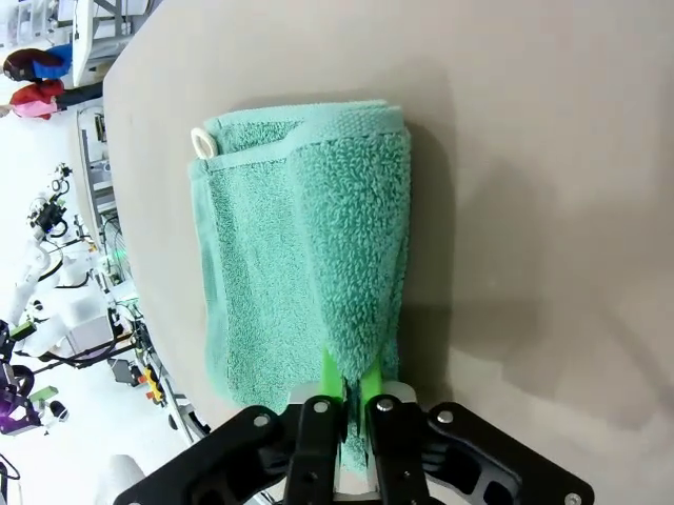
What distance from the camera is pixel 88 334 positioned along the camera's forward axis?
189.8cm

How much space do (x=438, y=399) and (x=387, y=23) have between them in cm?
15.8

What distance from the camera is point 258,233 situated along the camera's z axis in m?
0.187

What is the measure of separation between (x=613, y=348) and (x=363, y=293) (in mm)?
85

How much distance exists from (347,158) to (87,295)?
1.985 meters

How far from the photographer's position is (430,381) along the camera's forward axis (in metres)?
0.162

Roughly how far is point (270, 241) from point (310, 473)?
0.123 m

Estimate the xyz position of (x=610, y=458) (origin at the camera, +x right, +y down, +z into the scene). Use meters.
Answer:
(0.099, 0.073, 0.101)

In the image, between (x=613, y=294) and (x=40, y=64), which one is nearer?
(x=613, y=294)

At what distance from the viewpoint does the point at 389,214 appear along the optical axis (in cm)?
12.1

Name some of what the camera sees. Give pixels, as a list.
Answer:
- green towel (305, 231)

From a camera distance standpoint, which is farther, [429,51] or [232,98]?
[232,98]

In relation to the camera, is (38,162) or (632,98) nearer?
(632,98)

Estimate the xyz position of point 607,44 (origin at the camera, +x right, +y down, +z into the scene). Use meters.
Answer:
(0.072, -0.057, 0.073)

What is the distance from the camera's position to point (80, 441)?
2.837 metres

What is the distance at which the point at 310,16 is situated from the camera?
0.150 metres

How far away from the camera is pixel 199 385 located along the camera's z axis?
51.5 centimetres

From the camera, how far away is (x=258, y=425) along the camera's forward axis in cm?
9.5
